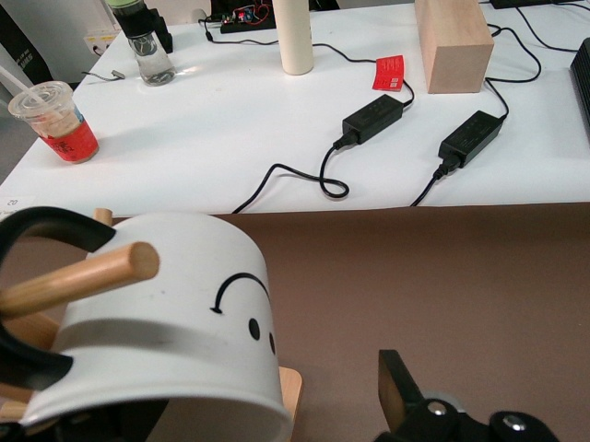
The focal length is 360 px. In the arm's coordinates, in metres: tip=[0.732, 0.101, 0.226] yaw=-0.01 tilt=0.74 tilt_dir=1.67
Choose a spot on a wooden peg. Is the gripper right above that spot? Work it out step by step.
Wooden peg: at (83, 277)
Spot straight below the gripper: (275, 359)
Error right in the image ≈ -0.033 m
Error up in the image ≈ -0.005 m (measured parallel to the ground, though from here the point appears above the landing spot)
Image right, in the arm's axes = (cos(yaw), sin(yaw)) = (cos(-0.01), sin(-0.01)) = (1.000, -0.010)
Image up, in the arm's axes = (-sin(yaw), cos(yaw)) = (0.010, 1.000)
Move = error right · image right + error up · image up = -0.033 · (1.000, -0.010) + (-0.005) · (0.010, 1.000) = (-0.033, -0.005) m
New position = tip + move = (0.732, 0.101) + (-0.033, -0.005) = (0.699, 0.096) m
Length of the move = √((-0.033)² + (-0.005)²) = 0.033 m
Lined up (within 0.02 m)? 0.033 ≥ 0.02, so no
